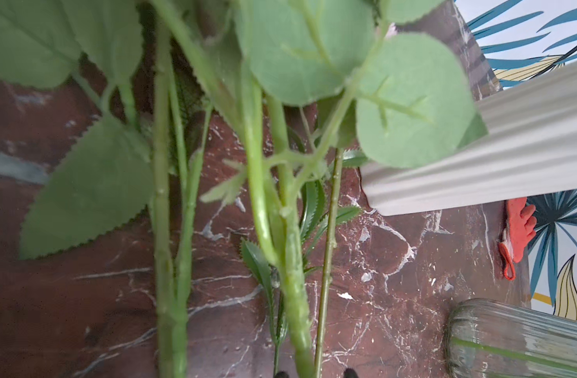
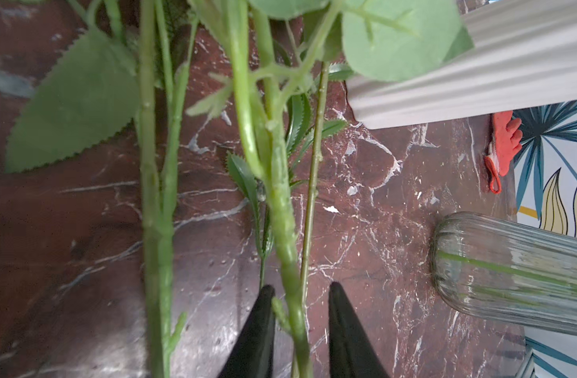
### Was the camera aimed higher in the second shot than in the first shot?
No

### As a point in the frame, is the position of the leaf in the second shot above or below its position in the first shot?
Above

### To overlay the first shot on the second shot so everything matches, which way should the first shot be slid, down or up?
Up

